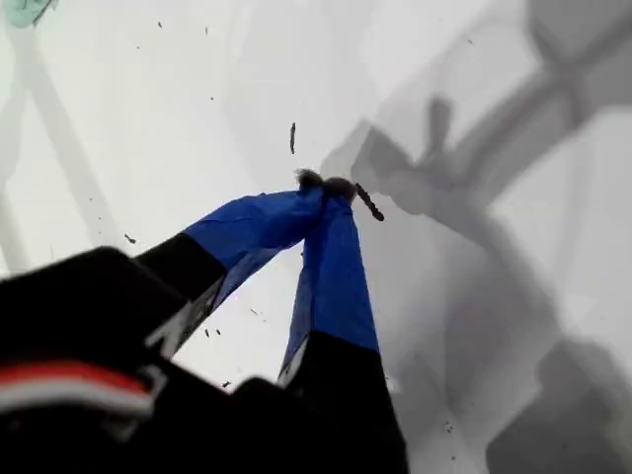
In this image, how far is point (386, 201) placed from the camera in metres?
0.168

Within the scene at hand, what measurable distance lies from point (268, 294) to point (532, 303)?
104 mm

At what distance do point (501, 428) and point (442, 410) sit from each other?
0.065 feet

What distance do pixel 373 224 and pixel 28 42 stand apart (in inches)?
9.82

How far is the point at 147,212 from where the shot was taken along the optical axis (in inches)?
9.96

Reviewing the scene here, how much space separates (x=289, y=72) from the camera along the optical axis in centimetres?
17.9

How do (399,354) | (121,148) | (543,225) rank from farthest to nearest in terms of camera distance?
(121,148) > (399,354) > (543,225)

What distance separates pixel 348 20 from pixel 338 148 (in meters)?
0.042

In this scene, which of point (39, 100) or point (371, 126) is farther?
point (39, 100)

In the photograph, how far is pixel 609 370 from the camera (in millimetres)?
137

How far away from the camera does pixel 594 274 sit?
134mm

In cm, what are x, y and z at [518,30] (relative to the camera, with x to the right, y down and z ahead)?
(5.6, -5.6, 13.2)

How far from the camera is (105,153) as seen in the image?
26.5 centimetres

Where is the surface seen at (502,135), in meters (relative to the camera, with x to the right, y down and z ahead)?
(0.055, -0.029, 0.141)

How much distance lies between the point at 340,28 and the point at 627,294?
0.388 feet

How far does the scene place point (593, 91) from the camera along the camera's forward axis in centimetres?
12.5

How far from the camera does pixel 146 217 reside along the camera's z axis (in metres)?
0.255

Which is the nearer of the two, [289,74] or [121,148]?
[289,74]

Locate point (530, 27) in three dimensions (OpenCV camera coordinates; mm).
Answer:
(58, -56, 131)

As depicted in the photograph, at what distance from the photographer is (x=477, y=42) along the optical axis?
0.139m

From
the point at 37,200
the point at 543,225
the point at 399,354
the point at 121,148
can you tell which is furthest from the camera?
the point at 37,200

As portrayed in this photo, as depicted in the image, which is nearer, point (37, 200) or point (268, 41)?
point (268, 41)

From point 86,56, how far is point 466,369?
238mm
